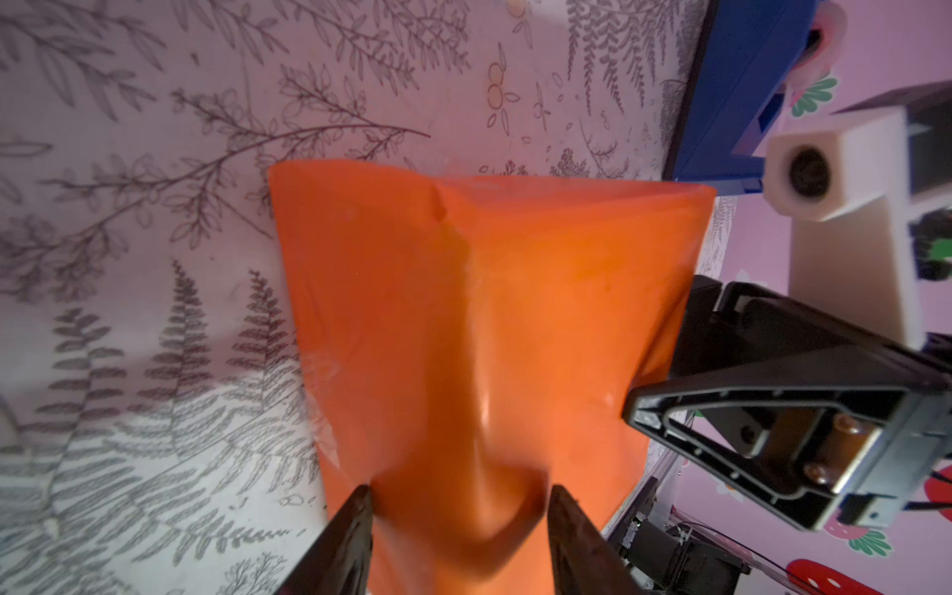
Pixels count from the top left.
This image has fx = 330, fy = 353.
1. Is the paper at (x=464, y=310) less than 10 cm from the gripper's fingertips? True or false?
true
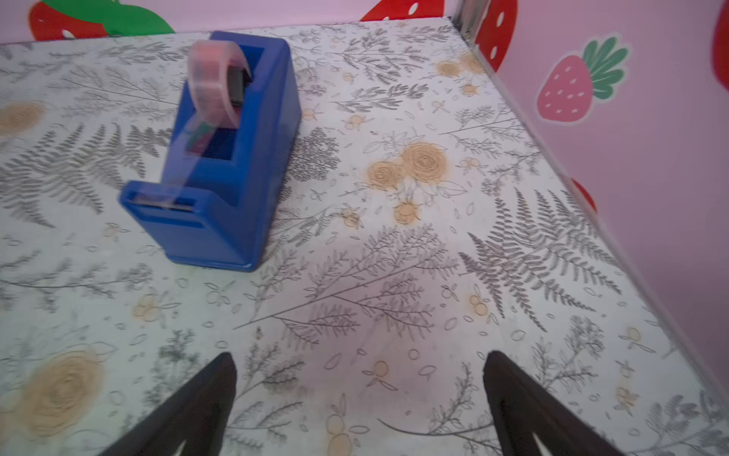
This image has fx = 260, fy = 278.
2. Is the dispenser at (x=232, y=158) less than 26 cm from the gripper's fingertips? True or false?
true
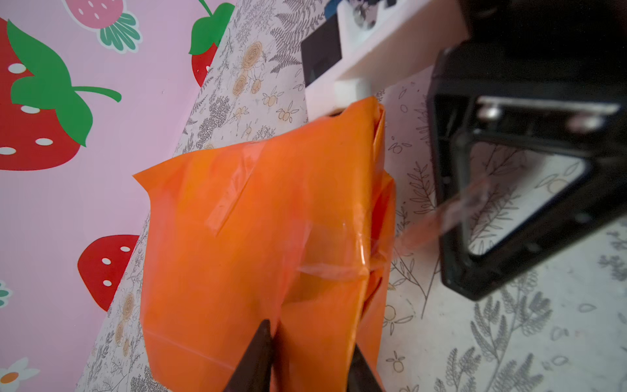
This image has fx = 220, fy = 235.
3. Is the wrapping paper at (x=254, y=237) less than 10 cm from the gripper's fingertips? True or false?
true
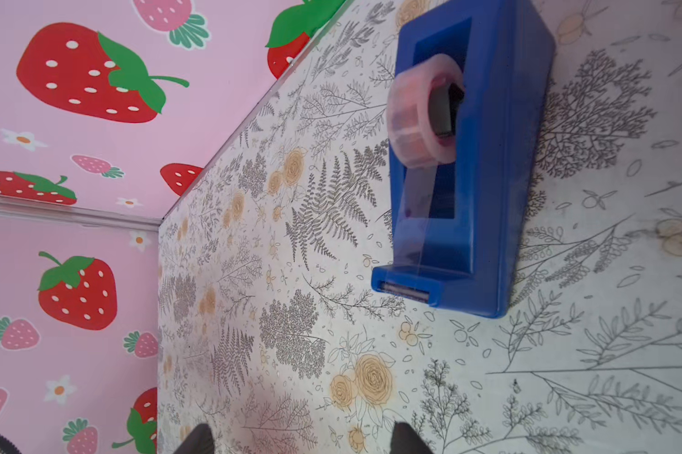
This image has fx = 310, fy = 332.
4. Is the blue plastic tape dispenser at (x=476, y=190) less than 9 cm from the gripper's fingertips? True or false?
false
